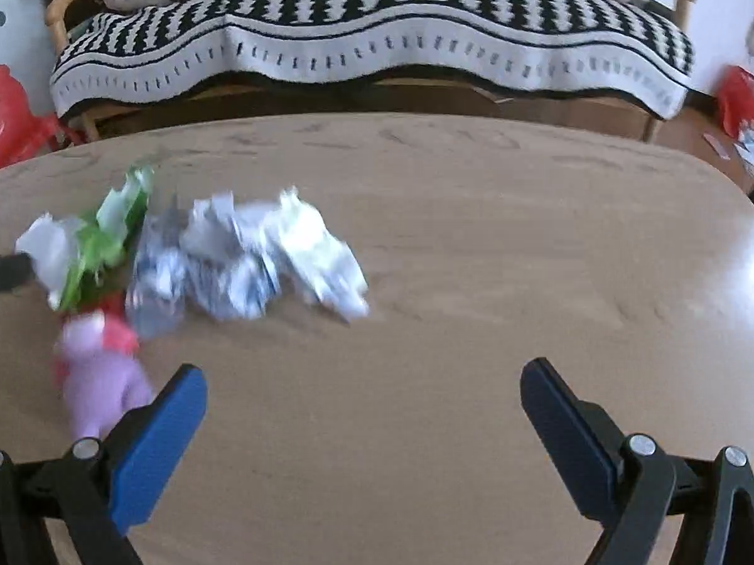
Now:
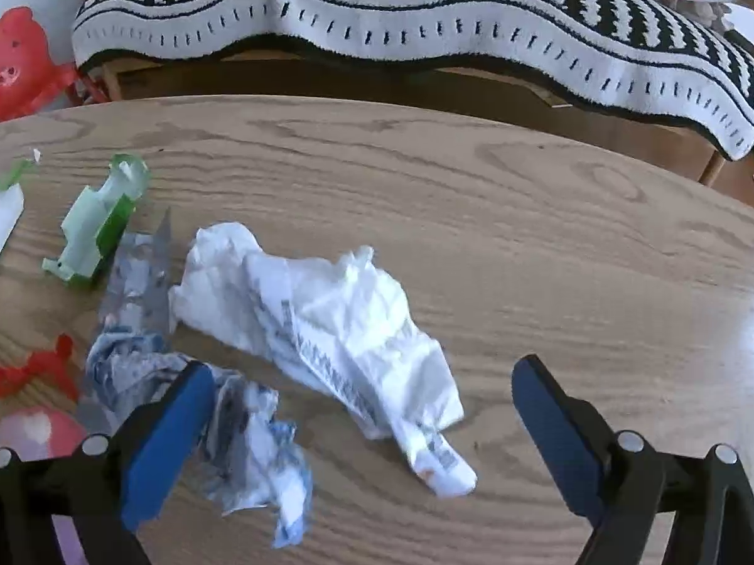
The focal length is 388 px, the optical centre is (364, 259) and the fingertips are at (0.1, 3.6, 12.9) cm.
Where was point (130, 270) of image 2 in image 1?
[150, 240]
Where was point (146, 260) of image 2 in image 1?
[161, 227]
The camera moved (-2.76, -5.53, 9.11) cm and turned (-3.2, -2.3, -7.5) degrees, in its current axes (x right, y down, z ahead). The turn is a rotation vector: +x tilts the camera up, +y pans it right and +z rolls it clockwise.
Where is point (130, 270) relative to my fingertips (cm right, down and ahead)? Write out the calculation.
Same point in image 1: (150, 240)
Lens distortion: too large to triangulate
Depth ~ 15.5 cm
Right of the camera ~ -10.8 cm
Down from the camera ~ 0.5 cm
From the fingertips = (right, down, depth) - fingertips = (-10.8, 0.5, 15.5) - (0.1, 3.6, 12.9) = (-10.9, -3.1, 2.6) cm
Between the fingers? no
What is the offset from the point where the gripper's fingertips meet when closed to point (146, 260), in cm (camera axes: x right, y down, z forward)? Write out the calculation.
Same point in image 1: (161, 227)
Lens distortion: too large to triangulate
Depth ~ 16.2 cm
Right of the camera ~ -10.3 cm
Down from the camera ~ 0.1 cm
From the fingertips = (right, down, depth) - fingertips = (-10.3, 0.1, 16.2) - (0.1, 3.6, 12.9) = (-10.4, -3.5, 3.3) cm
Between the fingers? no
